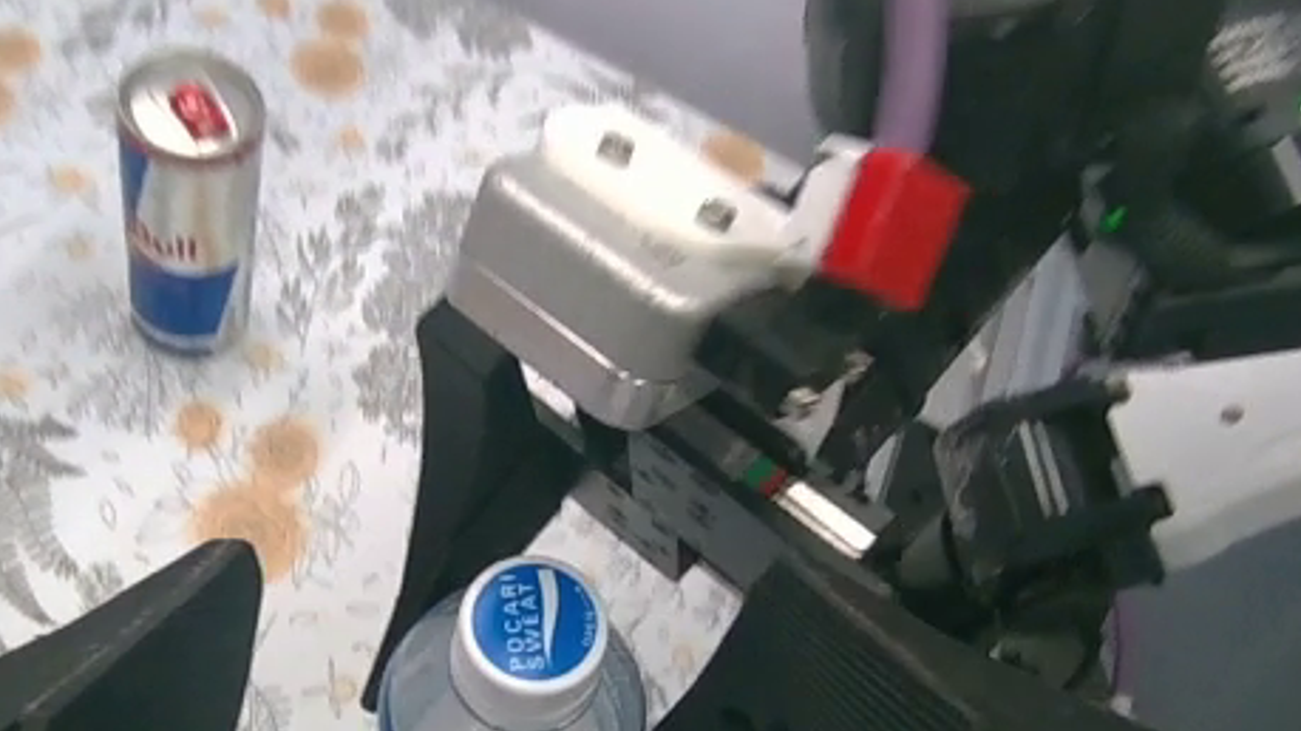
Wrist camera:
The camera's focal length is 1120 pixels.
Question: What's the grasp width for the can?
Answer: 4.9 centimeters

Question: Need the farther of the can and the bottle from the camera.
Answer: The can

